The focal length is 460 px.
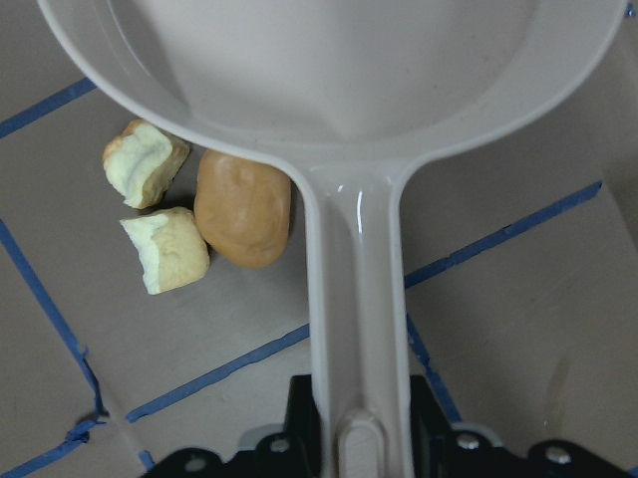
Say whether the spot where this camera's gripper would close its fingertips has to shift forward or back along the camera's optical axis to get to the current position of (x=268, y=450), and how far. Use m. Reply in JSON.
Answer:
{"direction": "back", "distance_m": 0.050}

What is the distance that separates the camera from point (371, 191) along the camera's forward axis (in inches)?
5.89

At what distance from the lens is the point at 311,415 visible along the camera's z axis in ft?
0.43

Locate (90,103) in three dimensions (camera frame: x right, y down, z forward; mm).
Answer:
(-171, -102, 341)

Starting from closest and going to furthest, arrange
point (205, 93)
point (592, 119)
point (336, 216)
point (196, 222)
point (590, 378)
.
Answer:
point (336, 216)
point (205, 93)
point (196, 222)
point (592, 119)
point (590, 378)

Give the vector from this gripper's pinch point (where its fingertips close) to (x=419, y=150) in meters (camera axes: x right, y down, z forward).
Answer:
(0.022, -0.089, 0.003)

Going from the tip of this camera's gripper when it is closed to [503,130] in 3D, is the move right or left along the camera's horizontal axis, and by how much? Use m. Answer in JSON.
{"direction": "right", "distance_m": 0.053}

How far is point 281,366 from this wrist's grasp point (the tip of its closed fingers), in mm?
218

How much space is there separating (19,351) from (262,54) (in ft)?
1.03

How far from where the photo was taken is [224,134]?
0.602ft

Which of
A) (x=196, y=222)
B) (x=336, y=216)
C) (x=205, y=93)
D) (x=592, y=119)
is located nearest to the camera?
(x=336, y=216)

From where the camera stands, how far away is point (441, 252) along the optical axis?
360 millimetres

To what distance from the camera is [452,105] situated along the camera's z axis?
0.677ft

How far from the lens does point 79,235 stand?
353 mm

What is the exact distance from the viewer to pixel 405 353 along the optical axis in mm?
141

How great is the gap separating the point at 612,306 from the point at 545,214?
0.09m

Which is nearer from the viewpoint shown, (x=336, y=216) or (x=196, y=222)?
(x=336, y=216)

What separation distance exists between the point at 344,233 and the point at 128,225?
21.9 cm

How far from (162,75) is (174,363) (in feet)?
0.80

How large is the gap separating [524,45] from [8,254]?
37.4 centimetres

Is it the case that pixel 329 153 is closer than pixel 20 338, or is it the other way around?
pixel 329 153

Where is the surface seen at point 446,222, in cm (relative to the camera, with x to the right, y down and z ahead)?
(9.6, -1.4, 35.7)

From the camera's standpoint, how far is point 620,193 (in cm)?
35.7

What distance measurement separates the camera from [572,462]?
10.1cm

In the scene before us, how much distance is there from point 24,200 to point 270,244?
197mm

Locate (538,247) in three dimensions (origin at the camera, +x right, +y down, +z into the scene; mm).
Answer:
(169, 5, 361)

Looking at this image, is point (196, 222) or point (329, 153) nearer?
point (329, 153)
